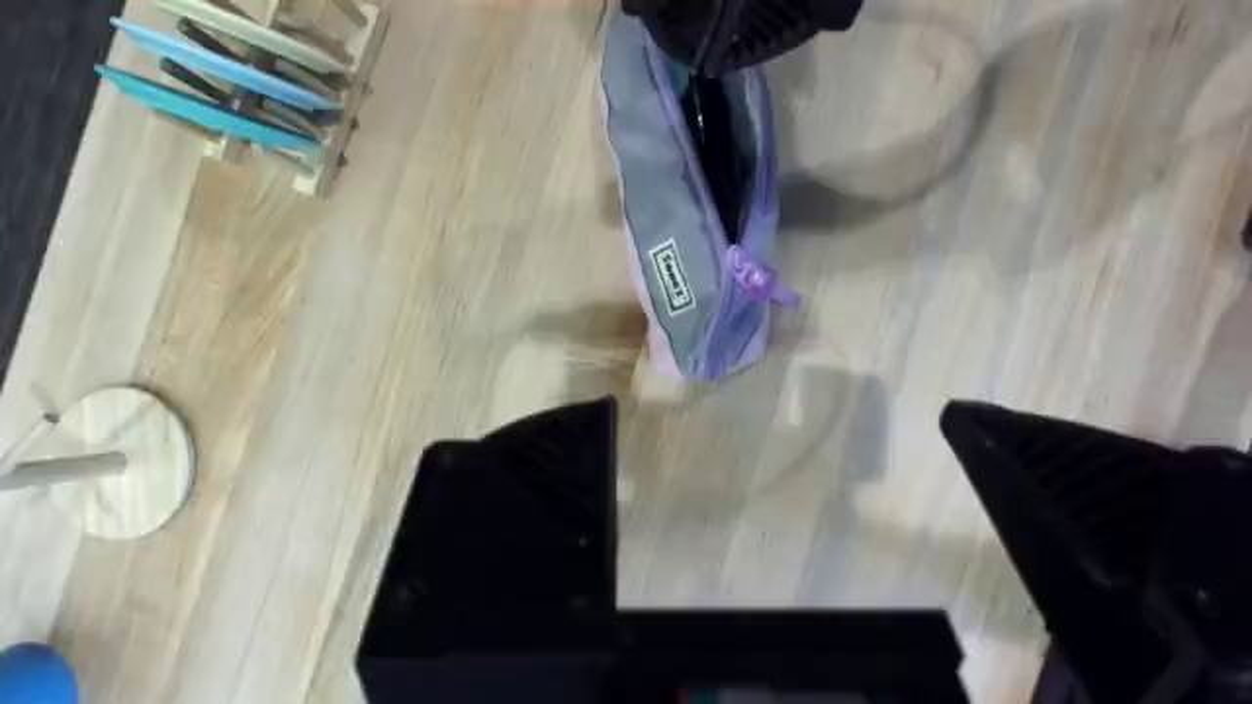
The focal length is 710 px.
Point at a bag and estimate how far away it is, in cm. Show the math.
Location: (683, 216)
Opposite edges: (622, 199), (775, 180)
Apparent size = √((775 - 622)² + (199 - 180)²) = 154 px
Actual size ≈ 8.6 cm
Depth = focal length × actual size / apparent size = 710 × 8.6 / 154 = 39.6 cm
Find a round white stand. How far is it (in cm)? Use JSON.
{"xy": [108, 460], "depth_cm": 45.7}
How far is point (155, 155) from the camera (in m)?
0.48
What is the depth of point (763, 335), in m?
0.43
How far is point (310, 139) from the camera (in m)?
0.41
